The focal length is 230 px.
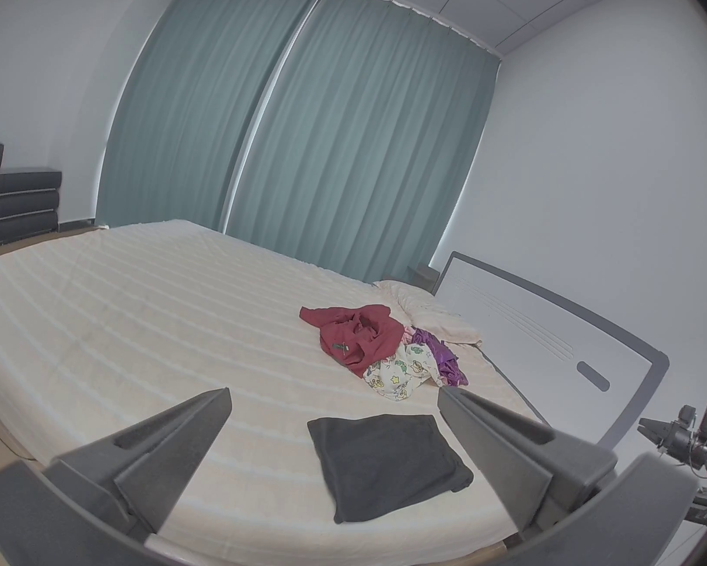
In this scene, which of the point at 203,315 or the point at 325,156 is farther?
the point at 325,156

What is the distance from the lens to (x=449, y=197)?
181.8 cm

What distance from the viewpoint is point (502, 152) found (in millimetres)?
1353

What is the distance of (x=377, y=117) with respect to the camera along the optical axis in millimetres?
1535

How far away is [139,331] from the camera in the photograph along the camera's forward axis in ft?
1.248

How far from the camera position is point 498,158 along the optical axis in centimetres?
138.8

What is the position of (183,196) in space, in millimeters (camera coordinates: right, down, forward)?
(-1401, -731, 1496)

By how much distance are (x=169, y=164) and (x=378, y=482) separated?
91.48 inches

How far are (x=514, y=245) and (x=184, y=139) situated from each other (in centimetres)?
247.1

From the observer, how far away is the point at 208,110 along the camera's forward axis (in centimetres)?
130.8

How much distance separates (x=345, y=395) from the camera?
51.2 centimetres

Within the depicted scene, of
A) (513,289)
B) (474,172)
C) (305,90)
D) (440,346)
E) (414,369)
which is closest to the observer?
(414,369)

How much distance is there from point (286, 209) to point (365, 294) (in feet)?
3.123

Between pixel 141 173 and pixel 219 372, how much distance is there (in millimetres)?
2164

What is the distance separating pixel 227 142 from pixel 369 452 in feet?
6.692

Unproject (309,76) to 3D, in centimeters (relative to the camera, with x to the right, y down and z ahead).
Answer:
(-30.6, -162.1, 135.6)

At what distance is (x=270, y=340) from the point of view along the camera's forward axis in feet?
1.941

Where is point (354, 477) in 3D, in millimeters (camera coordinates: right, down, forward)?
(8, 311, 294)

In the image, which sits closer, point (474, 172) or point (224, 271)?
point (224, 271)

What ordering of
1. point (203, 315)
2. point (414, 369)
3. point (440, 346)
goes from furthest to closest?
point (440, 346) > point (414, 369) > point (203, 315)

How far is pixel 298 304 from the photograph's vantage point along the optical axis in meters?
0.875

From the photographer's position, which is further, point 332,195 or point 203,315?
point 332,195

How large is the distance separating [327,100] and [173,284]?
1696 mm
